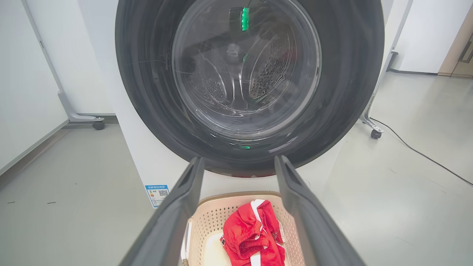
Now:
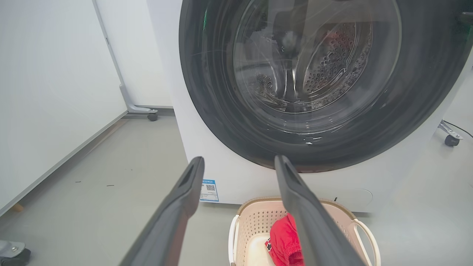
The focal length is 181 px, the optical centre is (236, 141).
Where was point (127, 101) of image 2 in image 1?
[67, 109]
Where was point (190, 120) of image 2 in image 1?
[135, 127]
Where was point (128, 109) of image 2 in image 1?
[70, 118]
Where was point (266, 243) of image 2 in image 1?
[221, 238]
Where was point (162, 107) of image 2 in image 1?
[108, 115]
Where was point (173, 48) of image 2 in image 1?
[110, 57]
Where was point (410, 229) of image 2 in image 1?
[345, 209]
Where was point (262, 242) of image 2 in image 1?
[218, 238]
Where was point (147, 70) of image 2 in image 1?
[90, 76]
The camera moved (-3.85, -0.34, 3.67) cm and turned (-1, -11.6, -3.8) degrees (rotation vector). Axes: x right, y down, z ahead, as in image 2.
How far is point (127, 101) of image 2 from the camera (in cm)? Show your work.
Same point in image 1: (67, 109)
Lens distortion: too large to triangulate
Estimated depth ≈ 110.3 cm
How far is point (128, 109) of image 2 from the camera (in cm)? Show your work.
Same point in image 1: (70, 118)
Lens distortion: too large to triangulate
Estimated depth ≈ 112.9 cm
